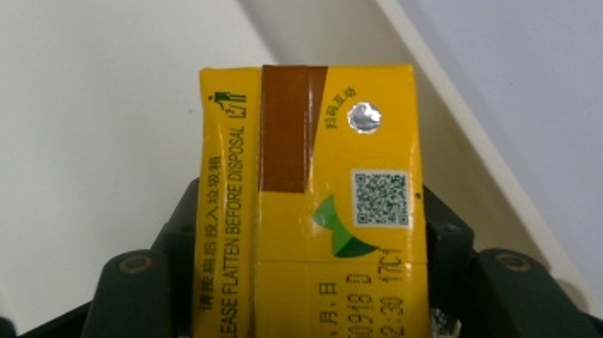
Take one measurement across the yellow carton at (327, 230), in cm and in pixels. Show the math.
Physical size ≈ 3.2 cm
Endpoints: (258, 230), (424, 230)
Apparent size = 424 - 258 = 166 px
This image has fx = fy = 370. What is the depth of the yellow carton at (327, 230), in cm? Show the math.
Depth = focal length × physical size / apparent size = 370 × 3.2 / 166 = 7.1 cm
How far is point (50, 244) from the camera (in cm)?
17.4
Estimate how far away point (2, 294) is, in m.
0.17
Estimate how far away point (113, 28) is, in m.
0.18
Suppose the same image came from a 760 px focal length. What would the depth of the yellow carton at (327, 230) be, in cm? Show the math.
Depth = focal length × physical size / apparent size = 760 × 3.2 / 166 = 14.7 cm
